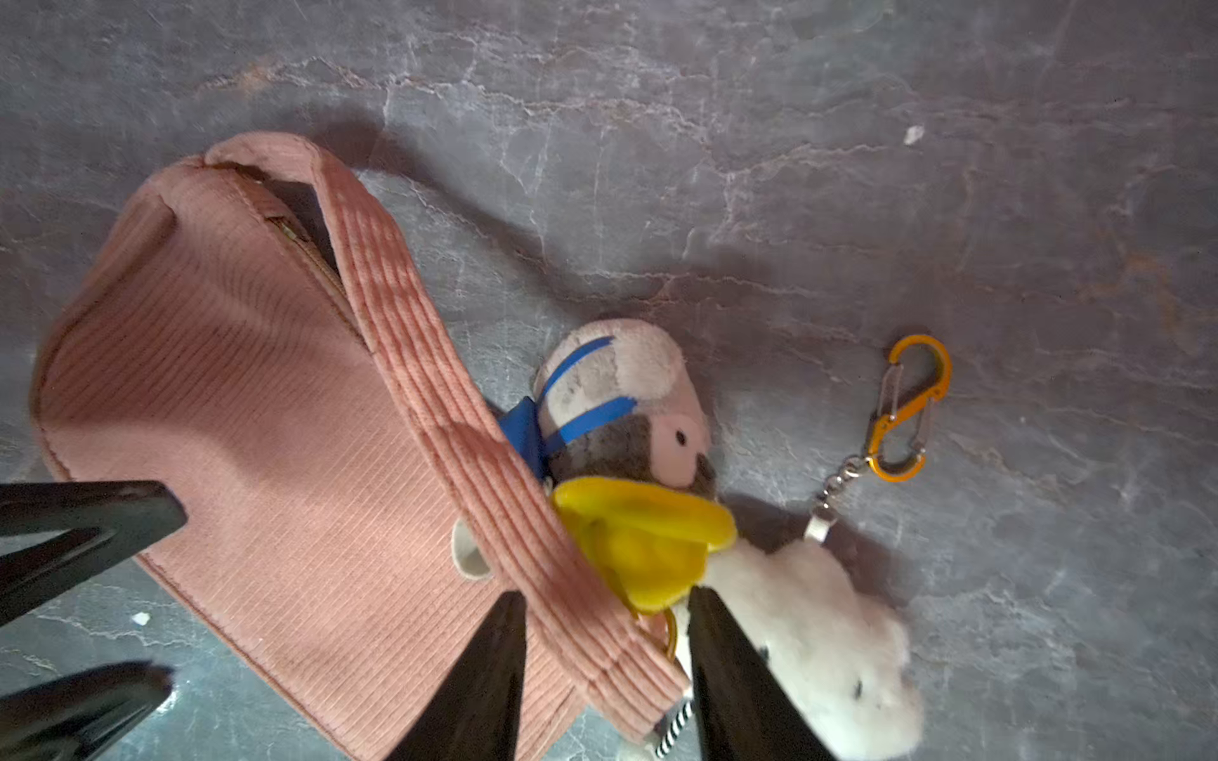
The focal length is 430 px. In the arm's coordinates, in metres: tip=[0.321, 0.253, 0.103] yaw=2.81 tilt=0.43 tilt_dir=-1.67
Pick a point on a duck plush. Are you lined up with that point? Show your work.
Duck plush: pixel (625, 389)
Spot straight below the gripper: (610, 576)
Offset right in the image: about 0.002 m
Offset up in the image: about 0.045 m
Image right, in the arm's axes = (cos(yaw), sin(yaw)) = (cos(2.81), sin(2.81)) = (-0.946, 0.326)
Image up, in the arm's axes = (-sin(yaw), cos(yaw)) = (-0.326, -0.946)
Move = offset right * image right + offset up * image up = 0.002 * (-0.946, 0.326) + 0.045 * (-0.326, -0.946) = (-0.017, -0.042) m
New position = tip + move = (0.321, 0.253) + (-0.017, -0.042) = (0.304, 0.211) m
Distance to move = sqrt((-0.017)^2 + (-0.042)^2) = 0.045 m
Lined up (within 0.02 m)? 0.045 >= 0.02, so no
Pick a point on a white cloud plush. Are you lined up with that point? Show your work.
White cloud plush: pixel (825, 646)
Spot straight below the gripper: (610, 576)
Offset right in the image: about 0.071 m
Offset up in the image: about -0.038 m
Image right, in the arm's axes = (cos(yaw), sin(yaw)) = (cos(2.81), sin(2.81)) = (-0.946, 0.326)
Image up, in the arm's axes = (-sin(yaw), cos(yaw)) = (-0.326, -0.946)
Move = offset right * image right + offset up * image up = 0.071 * (-0.946, 0.326) + (-0.038) * (-0.326, -0.946) = (-0.055, 0.059) m
New position = tip + move = (0.321, 0.253) + (-0.055, 0.059) = (0.266, 0.312) m
Distance to move = sqrt((-0.055)^2 + 0.059^2) = 0.081 m
Lined up (within 0.02 m)? 0.081 >= 0.02, so no
